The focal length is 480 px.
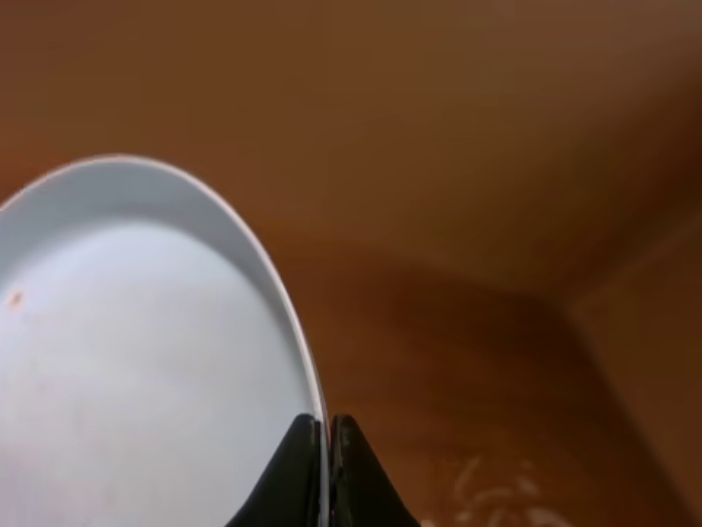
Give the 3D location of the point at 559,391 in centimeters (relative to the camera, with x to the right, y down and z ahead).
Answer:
(30.3, 18.7, 70.8)

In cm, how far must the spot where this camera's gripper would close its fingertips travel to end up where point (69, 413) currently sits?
9.1

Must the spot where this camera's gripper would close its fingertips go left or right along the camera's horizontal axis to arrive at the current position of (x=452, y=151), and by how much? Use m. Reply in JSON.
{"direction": "right", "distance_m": 0.121}

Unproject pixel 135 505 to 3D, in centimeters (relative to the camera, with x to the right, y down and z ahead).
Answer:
(-5.8, 6.5, 12.3)

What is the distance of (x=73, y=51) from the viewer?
36.9cm

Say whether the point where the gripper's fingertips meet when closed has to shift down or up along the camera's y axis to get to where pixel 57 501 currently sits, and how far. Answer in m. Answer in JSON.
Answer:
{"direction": "down", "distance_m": 0.035}

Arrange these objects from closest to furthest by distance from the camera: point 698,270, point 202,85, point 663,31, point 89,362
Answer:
1. point 89,362
2. point 202,85
3. point 663,31
4. point 698,270

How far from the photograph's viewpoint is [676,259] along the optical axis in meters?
0.725

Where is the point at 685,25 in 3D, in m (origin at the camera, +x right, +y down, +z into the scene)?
(0.335, -0.239, 0.493)

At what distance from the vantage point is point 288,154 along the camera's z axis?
49.6cm

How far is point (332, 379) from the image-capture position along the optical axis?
47.8 cm

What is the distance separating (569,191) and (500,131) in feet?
0.558

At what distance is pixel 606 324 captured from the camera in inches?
31.40

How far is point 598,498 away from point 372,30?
58.9cm

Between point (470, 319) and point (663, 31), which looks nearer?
point (663, 31)

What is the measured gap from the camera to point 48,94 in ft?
1.275

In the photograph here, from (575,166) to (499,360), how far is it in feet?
0.909

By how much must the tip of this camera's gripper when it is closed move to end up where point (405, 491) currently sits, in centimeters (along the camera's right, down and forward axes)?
(5.5, 17.3, 34.0)

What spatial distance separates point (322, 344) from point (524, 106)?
336 mm

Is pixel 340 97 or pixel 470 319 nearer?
pixel 340 97

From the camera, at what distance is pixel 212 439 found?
0.118 m

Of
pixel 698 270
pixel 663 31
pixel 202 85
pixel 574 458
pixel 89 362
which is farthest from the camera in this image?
pixel 698 270

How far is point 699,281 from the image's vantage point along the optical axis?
2.292 ft

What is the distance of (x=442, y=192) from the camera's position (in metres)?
0.594

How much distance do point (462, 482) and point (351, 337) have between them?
7.26 inches

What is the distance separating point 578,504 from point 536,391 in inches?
6.01

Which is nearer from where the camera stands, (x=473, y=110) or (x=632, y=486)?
(x=473, y=110)
